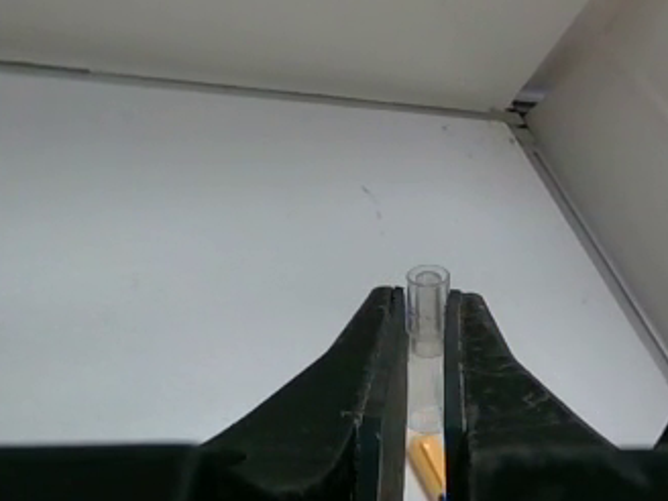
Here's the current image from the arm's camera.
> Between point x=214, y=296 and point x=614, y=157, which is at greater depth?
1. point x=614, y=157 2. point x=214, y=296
1.
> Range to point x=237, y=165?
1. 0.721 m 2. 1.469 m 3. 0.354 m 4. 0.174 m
1.
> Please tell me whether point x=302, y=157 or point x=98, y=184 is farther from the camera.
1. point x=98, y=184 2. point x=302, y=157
2.
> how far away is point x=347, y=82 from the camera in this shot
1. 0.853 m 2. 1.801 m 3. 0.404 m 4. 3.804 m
1.
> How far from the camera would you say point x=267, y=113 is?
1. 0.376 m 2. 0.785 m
2.
